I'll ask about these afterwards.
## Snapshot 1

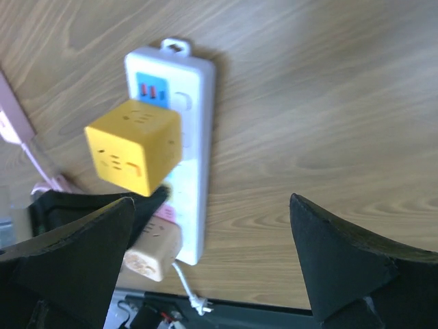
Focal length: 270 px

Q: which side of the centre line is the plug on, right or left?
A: left
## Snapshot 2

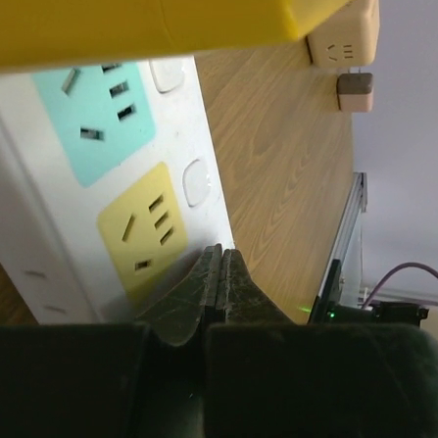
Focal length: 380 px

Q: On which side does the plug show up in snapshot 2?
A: right
